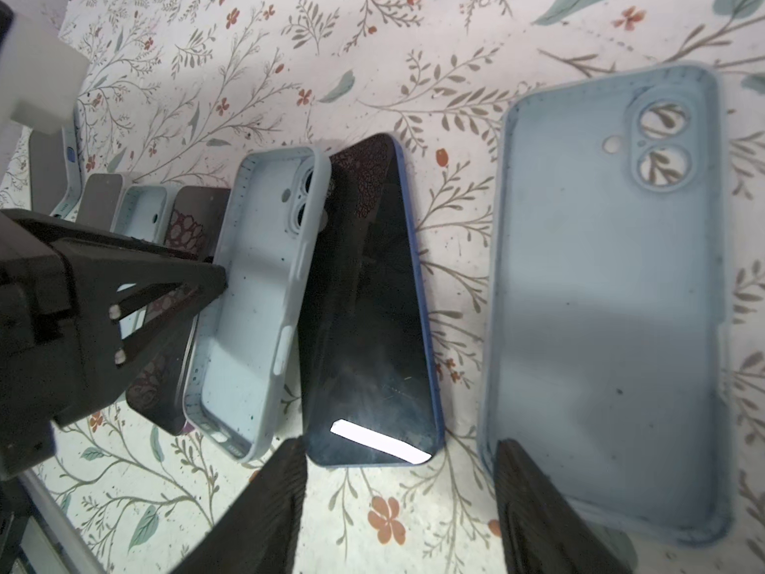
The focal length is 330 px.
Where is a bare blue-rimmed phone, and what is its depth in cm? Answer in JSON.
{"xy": [371, 315], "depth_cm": 15.7}
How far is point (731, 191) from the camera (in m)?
0.115
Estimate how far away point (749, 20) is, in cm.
12.2
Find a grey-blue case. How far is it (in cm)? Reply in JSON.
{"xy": [607, 289], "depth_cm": 12.5}
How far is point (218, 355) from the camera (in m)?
0.195
